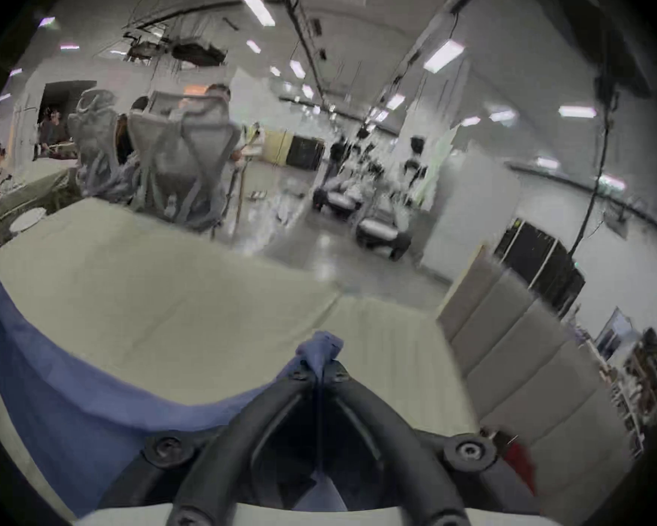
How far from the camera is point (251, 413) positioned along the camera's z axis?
0.202ft

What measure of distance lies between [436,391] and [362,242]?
87.15 inches

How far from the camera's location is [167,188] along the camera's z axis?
76.0cm

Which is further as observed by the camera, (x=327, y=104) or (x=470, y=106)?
(x=327, y=104)

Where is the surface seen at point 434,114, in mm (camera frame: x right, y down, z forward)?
(2615, -3670, 4018)

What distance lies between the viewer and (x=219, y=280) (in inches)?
23.23

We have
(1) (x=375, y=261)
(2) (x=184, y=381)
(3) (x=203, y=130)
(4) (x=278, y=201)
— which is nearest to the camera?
(2) (x=184, y=381)

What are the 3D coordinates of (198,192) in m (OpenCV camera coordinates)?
(-0.604, -0.332, 0.843)

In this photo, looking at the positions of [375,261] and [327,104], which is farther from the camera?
[327,104]

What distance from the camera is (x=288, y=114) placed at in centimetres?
583.5

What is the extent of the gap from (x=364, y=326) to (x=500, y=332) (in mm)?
425

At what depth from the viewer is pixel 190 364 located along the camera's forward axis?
0.342m

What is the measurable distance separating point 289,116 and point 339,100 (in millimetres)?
1751

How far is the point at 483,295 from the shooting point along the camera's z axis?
0.587 m

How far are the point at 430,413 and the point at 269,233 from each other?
6.604 feet

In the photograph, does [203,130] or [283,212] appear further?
[283,212]

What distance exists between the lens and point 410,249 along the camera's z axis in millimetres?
3065

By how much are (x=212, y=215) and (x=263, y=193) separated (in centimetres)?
234.7

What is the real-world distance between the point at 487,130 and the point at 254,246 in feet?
23.975

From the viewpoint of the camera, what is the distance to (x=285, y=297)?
0.635 metres

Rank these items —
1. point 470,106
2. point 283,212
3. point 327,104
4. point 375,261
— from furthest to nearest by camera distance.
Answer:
point 327,104, point 470,106, point 283,212, point 375,261

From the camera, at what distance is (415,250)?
9.487 ft

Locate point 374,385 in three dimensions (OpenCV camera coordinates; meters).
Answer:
(0.115, 0.299, 0.459)
